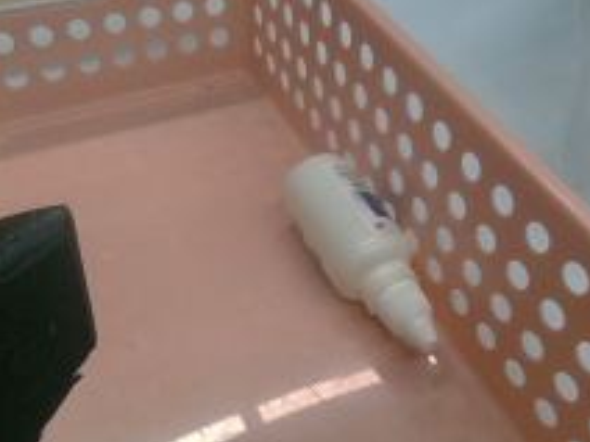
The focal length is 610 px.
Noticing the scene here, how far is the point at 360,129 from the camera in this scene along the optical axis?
0.224 meters

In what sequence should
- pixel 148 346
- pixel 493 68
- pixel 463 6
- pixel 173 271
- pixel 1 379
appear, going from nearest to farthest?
pixel 1 379 → pixel 148 346 → pixel 173 271 → pixel 493 68 → pixel 463 6

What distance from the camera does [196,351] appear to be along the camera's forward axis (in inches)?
8.10

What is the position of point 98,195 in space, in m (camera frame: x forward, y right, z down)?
(0.254, -0.078, -0.010)

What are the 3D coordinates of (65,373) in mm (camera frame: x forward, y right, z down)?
(78, -28, 19)

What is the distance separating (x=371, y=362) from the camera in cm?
20.1

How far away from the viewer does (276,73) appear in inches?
11.07

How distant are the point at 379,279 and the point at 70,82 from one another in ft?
0.548

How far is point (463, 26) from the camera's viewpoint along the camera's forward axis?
1.158ft

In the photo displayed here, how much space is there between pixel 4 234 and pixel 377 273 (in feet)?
0.456

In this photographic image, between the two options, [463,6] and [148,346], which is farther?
[463,6]

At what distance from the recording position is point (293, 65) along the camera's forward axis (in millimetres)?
263

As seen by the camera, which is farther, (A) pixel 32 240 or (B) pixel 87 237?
(B) pixel 87 237

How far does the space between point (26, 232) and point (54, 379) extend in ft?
0.059

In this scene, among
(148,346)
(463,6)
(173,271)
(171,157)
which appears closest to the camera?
(148,346)

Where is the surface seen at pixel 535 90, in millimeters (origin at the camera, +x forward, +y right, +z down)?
(311, 127, -69)

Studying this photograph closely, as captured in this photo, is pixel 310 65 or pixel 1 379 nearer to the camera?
pixel 1 379

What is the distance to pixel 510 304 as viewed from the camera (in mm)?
170

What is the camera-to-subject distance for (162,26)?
0.916 ft

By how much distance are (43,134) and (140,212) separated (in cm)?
6.4

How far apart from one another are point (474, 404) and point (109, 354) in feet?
0.400

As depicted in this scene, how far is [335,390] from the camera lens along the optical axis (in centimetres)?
19.5
